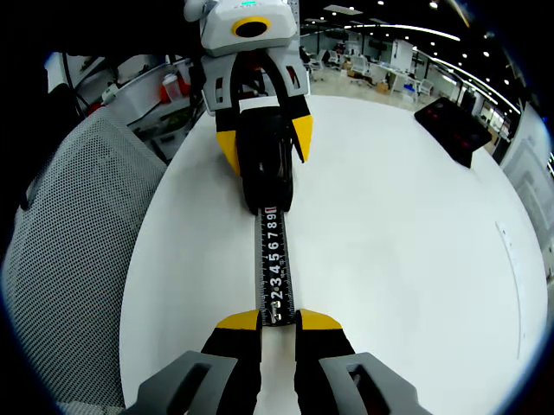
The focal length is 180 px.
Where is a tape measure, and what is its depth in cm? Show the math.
Location: (273, 270)
Opposite edges: (258, 268), (288, 265)
Size in the image = √((288 − 258)² + (268 − 265)²) = 30 px
Actual size ≈ 2.3 cm
Distance from the camera = focal length × actual size ÷ size in the image = 180 × 2.3 ÷ 30 = 13.8 cm
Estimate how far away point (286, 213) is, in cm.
17.4
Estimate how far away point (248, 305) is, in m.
0.13
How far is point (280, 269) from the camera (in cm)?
13.5
